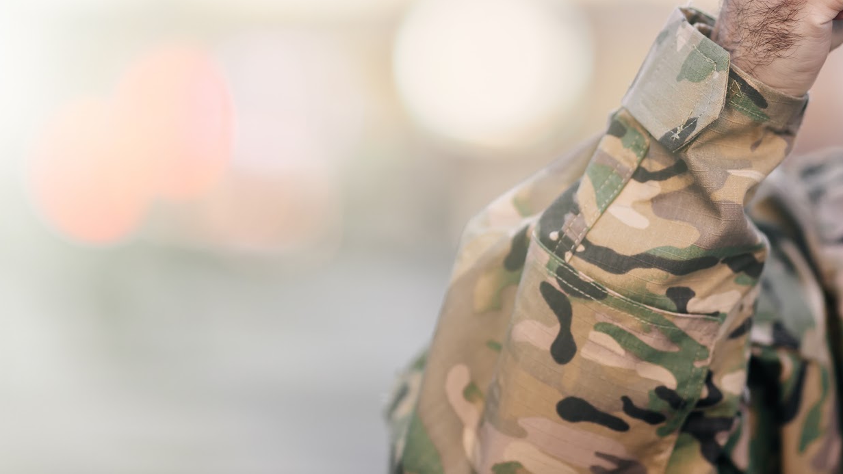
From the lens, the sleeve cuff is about 621 mm away.
